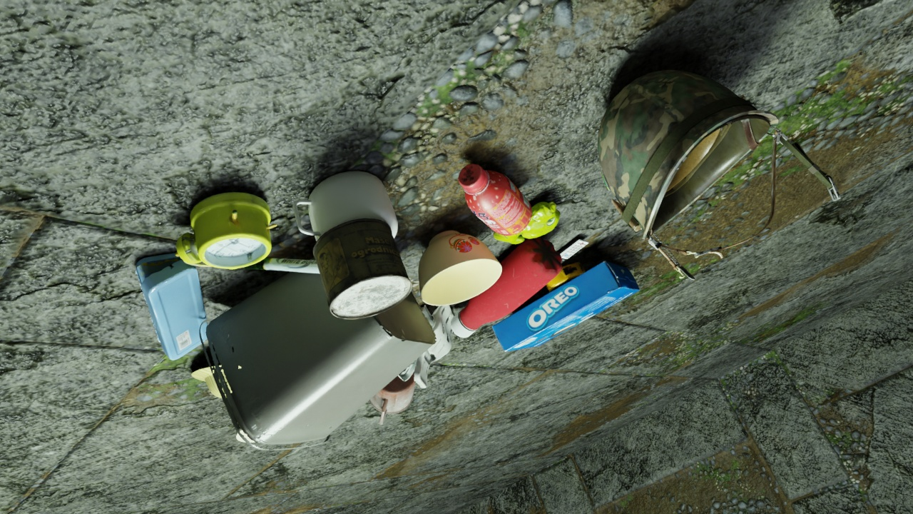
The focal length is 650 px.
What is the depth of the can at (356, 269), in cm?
70.4
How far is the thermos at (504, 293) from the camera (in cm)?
106.3
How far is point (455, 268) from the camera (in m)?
0.874
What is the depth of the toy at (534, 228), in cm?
93.8
